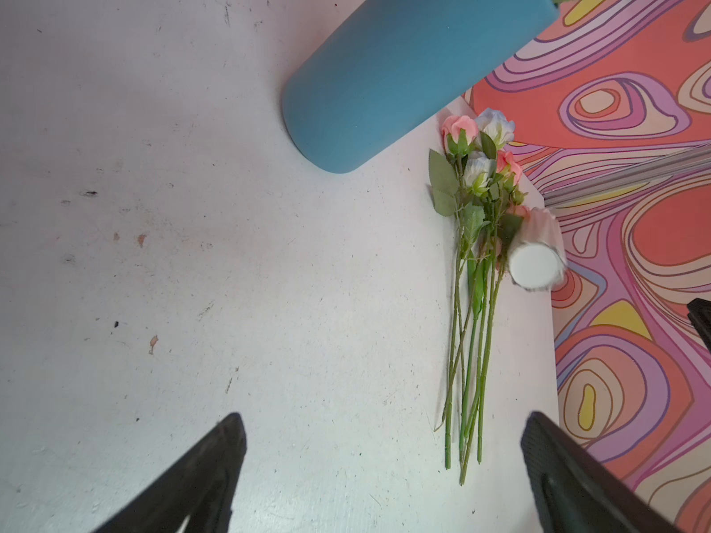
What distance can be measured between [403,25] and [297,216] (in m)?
0.164

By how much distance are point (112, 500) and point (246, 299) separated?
12.7 centimetres

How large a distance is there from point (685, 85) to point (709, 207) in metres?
0.254

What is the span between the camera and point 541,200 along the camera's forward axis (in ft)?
2.518

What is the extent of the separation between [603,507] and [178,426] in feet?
0.747

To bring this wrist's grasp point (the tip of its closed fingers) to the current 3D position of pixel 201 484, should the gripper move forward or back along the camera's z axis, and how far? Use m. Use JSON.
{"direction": "back", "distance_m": 0.018}

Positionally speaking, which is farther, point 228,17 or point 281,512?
point 228,17

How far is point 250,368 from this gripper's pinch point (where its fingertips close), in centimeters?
17.1

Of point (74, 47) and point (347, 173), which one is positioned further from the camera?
point (347, 173)

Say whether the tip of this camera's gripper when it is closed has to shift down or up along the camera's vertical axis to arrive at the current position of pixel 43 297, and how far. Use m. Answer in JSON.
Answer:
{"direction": "up", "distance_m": 0.033}

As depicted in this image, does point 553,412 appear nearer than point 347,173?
No

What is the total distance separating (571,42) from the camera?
463 mm

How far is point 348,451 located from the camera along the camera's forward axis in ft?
0.926

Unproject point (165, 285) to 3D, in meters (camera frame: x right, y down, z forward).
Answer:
(-0.126, 0.012, 0.213)

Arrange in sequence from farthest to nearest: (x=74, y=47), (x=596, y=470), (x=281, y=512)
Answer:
(x=281, y=512), (x=74, y=47), (x=596, y=470)

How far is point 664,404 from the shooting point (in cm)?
53.7

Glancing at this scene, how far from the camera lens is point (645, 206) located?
2.108 feet

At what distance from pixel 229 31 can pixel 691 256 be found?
88.0 cm

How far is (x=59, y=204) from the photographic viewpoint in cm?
18.7

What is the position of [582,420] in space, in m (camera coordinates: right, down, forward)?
(0.514, 0.326, 0.631)

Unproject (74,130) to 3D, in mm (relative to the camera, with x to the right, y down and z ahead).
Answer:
(-168, -77, 196)

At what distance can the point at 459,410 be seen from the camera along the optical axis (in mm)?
396

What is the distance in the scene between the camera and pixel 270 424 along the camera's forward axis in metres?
0.243

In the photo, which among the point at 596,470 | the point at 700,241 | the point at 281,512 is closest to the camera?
the point at 596,470

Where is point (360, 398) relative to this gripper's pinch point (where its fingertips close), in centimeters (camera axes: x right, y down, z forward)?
(-0.3, 7.4, 20.5)

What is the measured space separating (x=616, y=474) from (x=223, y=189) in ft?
2.781

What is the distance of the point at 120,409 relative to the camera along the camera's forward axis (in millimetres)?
191
